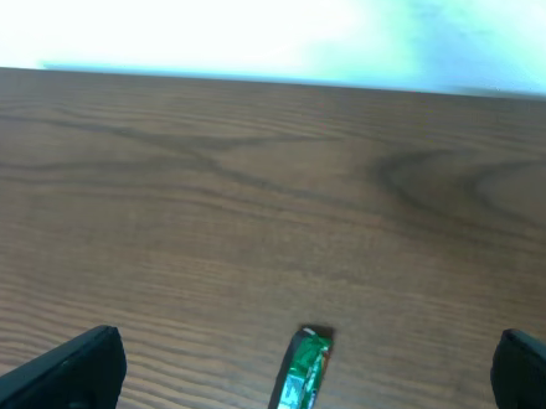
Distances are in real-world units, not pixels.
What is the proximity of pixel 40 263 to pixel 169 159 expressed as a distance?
172 millimetres

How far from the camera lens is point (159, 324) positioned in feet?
1.272

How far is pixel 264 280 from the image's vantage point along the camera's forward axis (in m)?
0.381

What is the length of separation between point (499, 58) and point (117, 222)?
0.423 meters

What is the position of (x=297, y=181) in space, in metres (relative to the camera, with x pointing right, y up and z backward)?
(0.025, 0.023, -0.411)

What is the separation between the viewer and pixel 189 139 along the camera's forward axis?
458 mm

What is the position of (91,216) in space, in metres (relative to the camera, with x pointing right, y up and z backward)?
(-0.194, -0.013, -0.448)

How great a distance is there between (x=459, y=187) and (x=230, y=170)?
231 mm

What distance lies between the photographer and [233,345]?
0.366 metres

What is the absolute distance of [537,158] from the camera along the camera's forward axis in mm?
364

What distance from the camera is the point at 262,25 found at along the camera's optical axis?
42.0cm

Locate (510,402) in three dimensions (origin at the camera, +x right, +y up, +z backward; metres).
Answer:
(0.052, -0.043, -0.083)

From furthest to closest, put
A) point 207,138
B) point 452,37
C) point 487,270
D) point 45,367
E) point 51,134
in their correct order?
point 51,134 → point 207,138 → point 452,37 → point 487,270 → point 45,367

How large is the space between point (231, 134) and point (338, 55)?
0.143 meters

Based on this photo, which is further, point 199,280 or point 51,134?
point 51,134

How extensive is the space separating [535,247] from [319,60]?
11.30 inches

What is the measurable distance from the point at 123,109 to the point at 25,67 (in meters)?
0.208

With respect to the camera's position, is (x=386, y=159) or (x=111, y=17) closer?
(x=386, y=159)

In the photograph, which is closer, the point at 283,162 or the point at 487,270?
the point at 487,270

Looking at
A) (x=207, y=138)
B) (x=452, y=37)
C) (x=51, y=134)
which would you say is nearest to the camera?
(x=452, y=37)

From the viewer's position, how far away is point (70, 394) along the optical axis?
79mm

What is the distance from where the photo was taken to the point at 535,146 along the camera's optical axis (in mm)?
369

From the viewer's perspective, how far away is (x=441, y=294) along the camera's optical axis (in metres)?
0.341
